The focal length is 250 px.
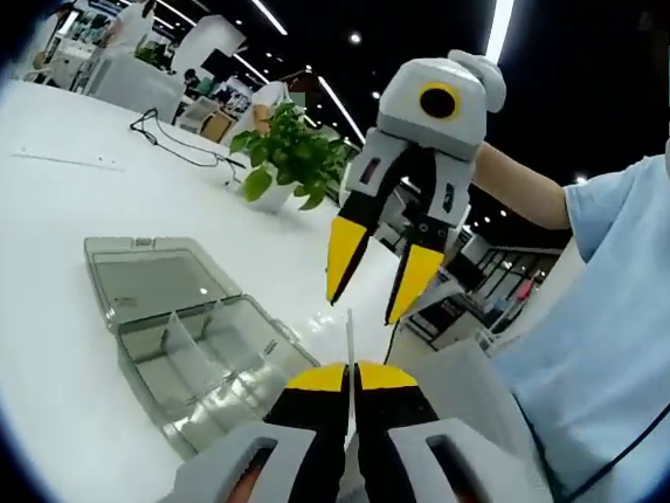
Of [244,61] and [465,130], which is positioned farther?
[244,61]

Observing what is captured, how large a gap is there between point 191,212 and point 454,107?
44.5 centimetres

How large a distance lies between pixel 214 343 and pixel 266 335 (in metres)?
0.06

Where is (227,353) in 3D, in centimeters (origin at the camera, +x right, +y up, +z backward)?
(-11.2, -10.4, -22.1)

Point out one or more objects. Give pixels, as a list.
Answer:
- thin clear divider (351, 329)

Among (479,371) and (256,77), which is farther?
(256,77)

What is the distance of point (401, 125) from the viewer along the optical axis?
0.15 m

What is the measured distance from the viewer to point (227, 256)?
0.38 m

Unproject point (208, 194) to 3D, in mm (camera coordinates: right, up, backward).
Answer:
(-303, 135, -525)

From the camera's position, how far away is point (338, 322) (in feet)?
1.43

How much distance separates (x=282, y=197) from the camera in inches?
27.81

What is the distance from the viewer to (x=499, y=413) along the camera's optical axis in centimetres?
16.9

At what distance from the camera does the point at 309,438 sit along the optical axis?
52mm

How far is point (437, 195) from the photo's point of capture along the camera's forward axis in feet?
0.48

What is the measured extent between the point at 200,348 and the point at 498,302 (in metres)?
3.38

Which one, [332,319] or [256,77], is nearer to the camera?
[332,319]

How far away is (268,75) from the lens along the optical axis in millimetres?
4496

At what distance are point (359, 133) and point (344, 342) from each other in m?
5.54
